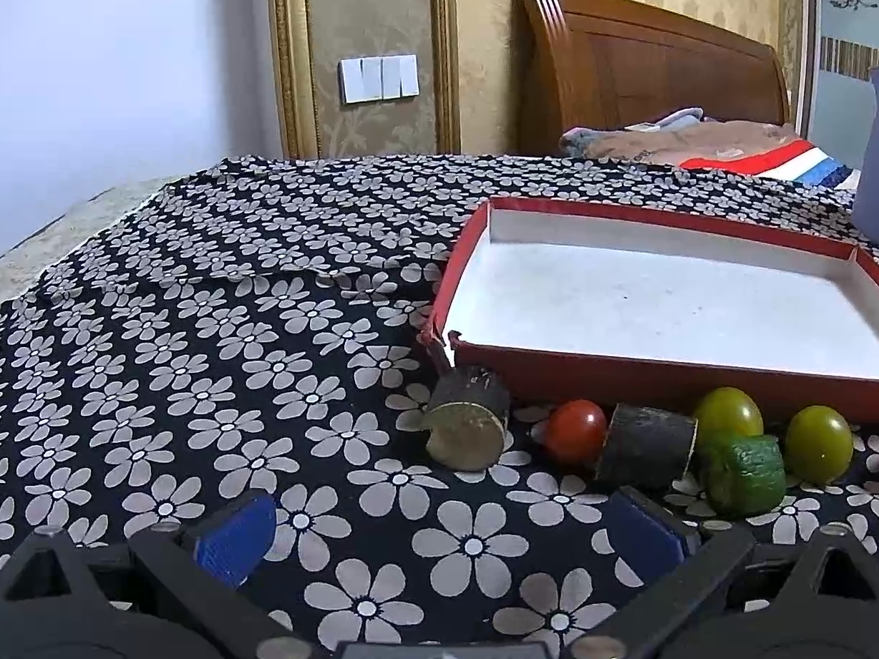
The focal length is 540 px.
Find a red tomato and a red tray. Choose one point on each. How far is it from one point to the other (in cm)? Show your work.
Red tomato: pixel (576, 430), depth ≈ 21.0 cm
Red tray: pixel (698, 382), depth ≈ 21.9 cm
Gap across the image ≈ 6.3 cm
Depth gap = 21.9 − 21.0 = 0.9 cm
Straight-line distance = √(gap across the image² + depth gap²) = √(6.3² + 0.9²) = 6.4 cm
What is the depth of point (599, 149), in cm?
112.7
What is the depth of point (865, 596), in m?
0.062
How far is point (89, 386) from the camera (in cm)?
26.9
